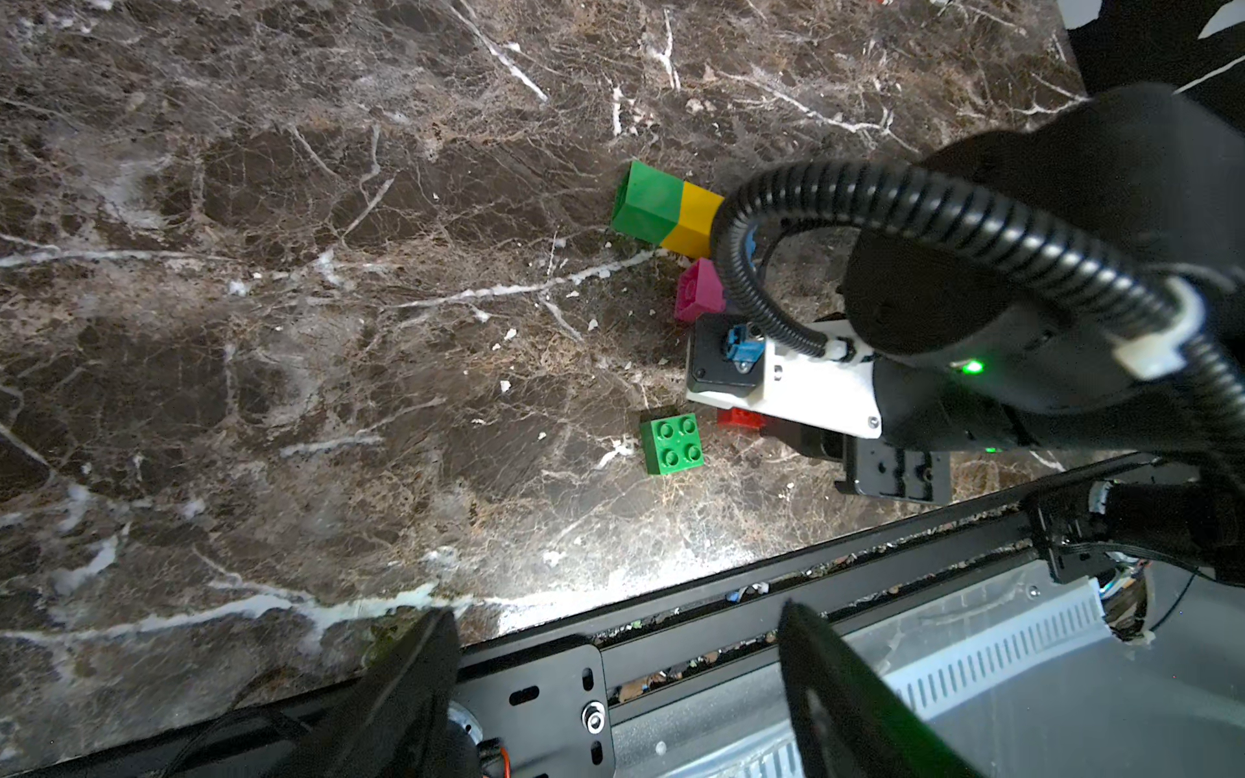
- Length of the straight line joining the yellow brick at 685,241 and the green block at 672,436?
- around 13.1 centimeters
- For my lab report, what is the width of the green block at 672,436?
- around 3.6 centimeters
